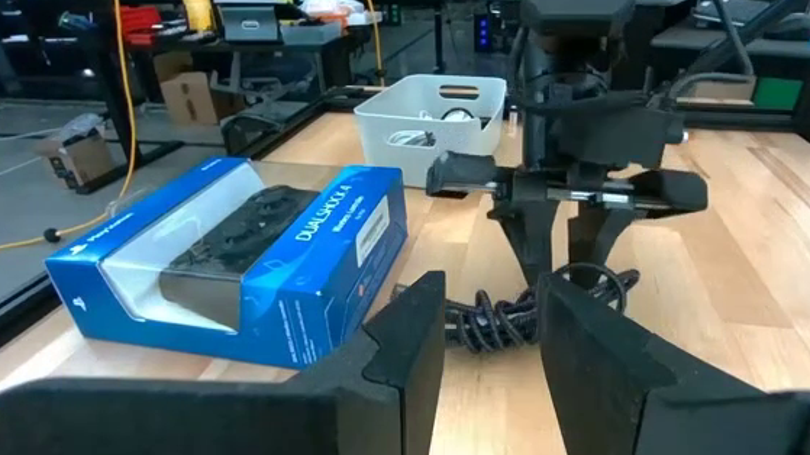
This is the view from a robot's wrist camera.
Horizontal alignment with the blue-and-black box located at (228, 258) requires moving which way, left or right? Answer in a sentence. To reach the blue-and-black box located at (228, 258), the hand has to go left.
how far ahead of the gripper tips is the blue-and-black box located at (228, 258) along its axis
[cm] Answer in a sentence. Along the gripper's pointing direction, the blue-and-black box located at (228, 258) lies ahead of the fingertips by 18.1cm.
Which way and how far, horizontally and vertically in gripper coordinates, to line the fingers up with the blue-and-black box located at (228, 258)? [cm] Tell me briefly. The gripper should go 15.6cm to the left and 7.8cm down.
